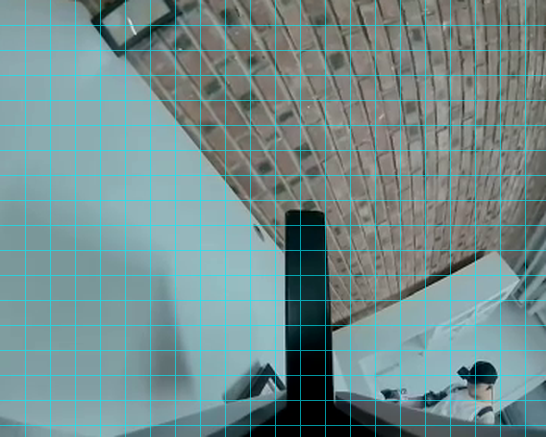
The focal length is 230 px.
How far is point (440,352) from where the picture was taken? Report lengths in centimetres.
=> 163.4 cm
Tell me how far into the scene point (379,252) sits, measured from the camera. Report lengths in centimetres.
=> 102.2 cm
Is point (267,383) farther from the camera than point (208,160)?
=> Nope
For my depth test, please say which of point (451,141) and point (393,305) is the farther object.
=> Point (393,305)
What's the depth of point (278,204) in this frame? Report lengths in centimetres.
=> 76.9 cm
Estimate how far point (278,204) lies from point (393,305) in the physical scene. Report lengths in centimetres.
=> 106.3 cm
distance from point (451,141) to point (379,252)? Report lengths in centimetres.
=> 57.6 cm
